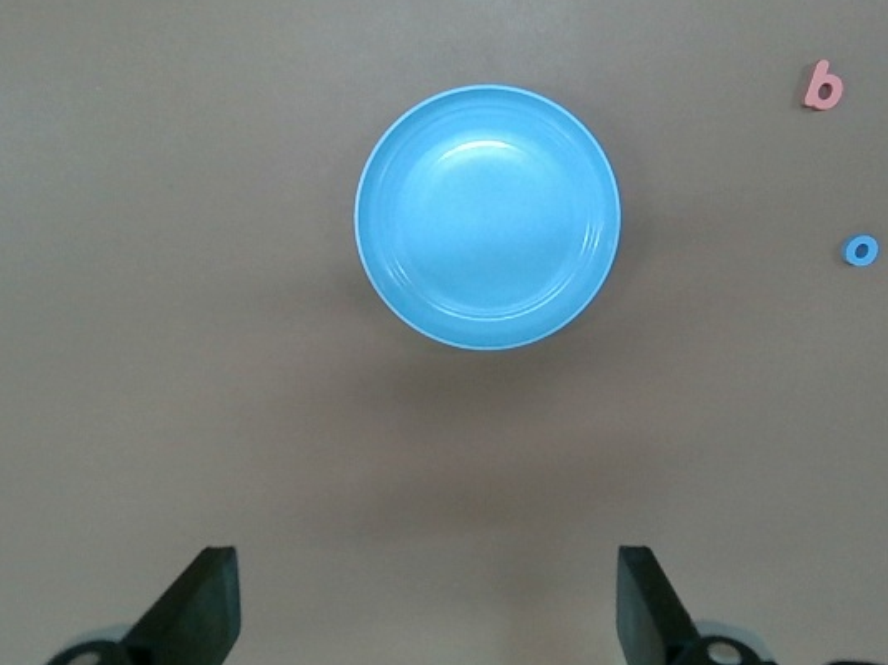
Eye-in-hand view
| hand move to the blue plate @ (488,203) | 2.4 centimeters to the right, then 12.0 centimeters up, then 34.0 centimeters forward |
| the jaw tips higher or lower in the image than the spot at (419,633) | higher |
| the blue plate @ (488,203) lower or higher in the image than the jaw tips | higher |
